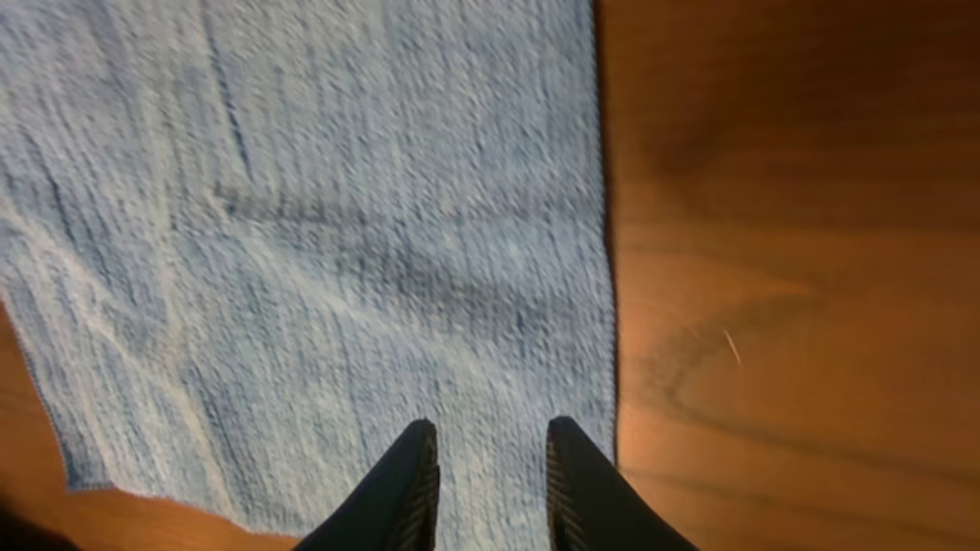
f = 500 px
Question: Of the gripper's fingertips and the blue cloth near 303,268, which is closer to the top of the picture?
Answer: the blue cloth near 303,268

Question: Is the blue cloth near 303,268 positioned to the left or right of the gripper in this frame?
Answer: left

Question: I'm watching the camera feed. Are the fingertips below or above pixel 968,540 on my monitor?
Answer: above

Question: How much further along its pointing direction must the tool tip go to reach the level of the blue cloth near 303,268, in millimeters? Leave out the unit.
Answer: 96

